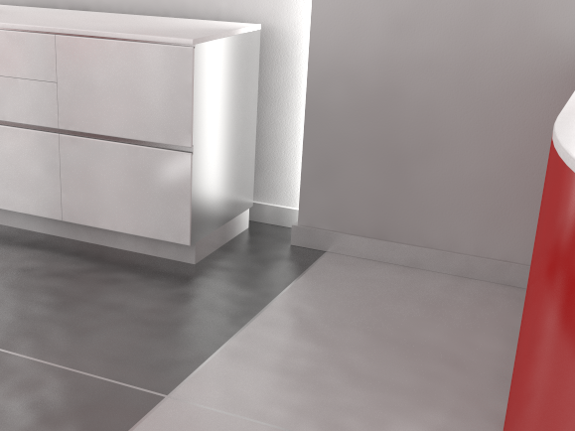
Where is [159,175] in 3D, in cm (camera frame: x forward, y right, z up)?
(336, -49, 15)

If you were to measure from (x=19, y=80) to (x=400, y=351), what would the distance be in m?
1.85

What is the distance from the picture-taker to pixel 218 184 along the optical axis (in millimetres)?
3565

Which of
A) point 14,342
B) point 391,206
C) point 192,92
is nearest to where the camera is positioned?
point 14,342

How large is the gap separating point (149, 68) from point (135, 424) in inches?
57.1

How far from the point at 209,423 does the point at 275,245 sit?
1.45 m

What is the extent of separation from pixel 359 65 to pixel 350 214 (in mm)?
598

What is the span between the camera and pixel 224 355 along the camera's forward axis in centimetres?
275

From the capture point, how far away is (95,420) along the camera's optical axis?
2.33 metres

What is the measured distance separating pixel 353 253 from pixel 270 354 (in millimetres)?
976

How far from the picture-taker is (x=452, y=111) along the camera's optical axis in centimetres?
337

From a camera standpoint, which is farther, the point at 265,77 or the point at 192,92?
the point at 265,77

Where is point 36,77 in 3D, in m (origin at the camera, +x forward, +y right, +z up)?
(3.46, -1.00, 0.55)

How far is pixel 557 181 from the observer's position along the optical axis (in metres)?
1.78

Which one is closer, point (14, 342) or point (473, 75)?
point (14, 342)

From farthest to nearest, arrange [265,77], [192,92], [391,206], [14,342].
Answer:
[265,77] → [391,206] → [192,92] → [14,342]

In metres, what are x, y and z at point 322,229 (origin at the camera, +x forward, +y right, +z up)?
(3.68, 0.14, -0.06)

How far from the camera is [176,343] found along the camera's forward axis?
9.20ft

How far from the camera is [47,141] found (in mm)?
3519

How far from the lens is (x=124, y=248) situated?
3581 mm

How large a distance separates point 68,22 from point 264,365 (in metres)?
1.71

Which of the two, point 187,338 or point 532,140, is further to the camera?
point 532,140

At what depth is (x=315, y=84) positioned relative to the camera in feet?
11.6
